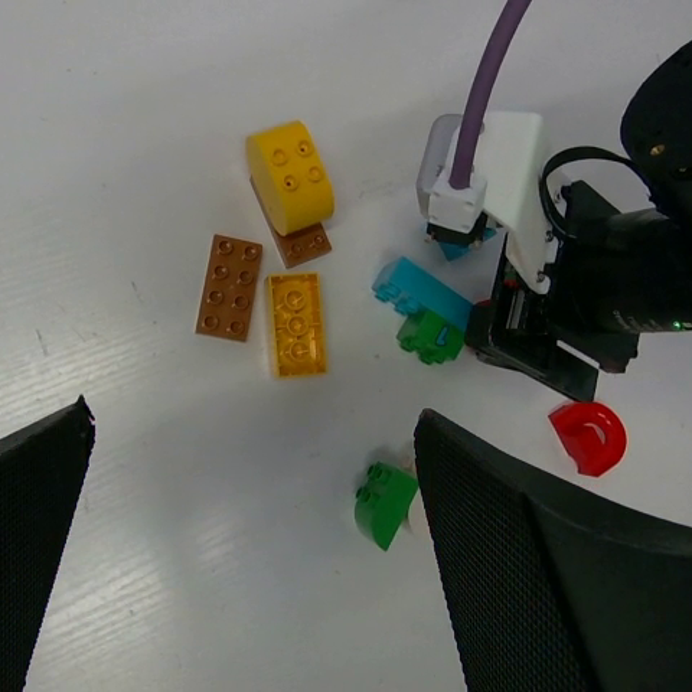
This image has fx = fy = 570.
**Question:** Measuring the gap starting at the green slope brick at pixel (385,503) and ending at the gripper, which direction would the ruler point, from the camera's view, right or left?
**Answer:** left

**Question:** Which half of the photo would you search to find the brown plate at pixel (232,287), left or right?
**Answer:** left

